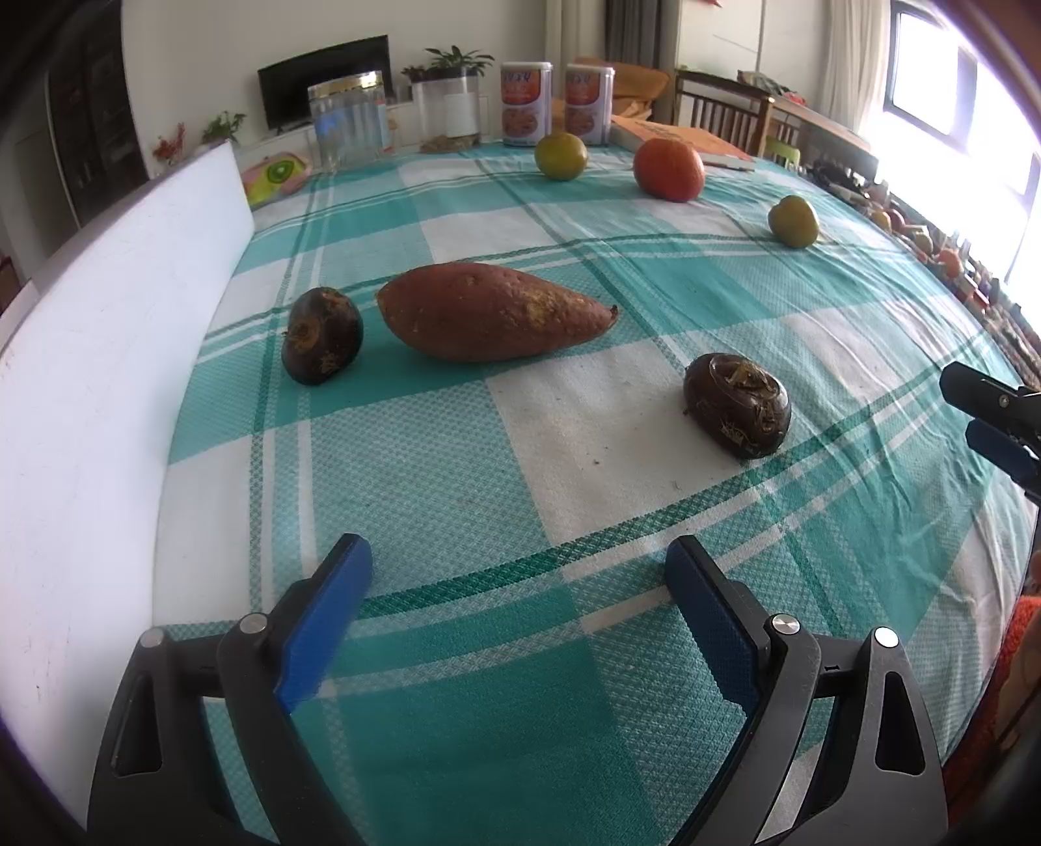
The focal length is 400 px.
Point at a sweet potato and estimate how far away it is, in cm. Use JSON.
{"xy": [457, 310], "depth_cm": 14.0}
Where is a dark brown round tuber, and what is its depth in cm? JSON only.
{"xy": [735, 401], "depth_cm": 12.6}
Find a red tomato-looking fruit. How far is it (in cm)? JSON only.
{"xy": [667, 166], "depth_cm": 27.4}
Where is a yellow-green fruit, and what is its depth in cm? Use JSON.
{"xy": [793, 218], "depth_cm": 24.4}
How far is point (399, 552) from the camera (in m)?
0.12
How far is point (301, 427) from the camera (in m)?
0.14
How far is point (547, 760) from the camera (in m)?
0.08
